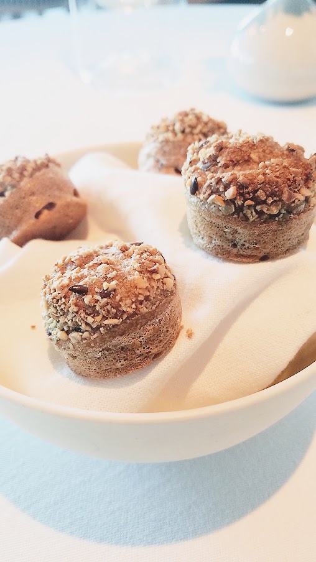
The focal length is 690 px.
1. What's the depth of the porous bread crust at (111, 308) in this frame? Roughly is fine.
10 inches
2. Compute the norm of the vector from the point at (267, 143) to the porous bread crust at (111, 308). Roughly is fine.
4 inches
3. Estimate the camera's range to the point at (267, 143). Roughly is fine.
11 inches
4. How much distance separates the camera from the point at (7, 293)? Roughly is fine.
12 inches
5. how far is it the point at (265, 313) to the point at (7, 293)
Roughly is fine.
5 inches
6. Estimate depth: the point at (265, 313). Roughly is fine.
11 inches
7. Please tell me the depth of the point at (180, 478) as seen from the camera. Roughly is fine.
11 inches
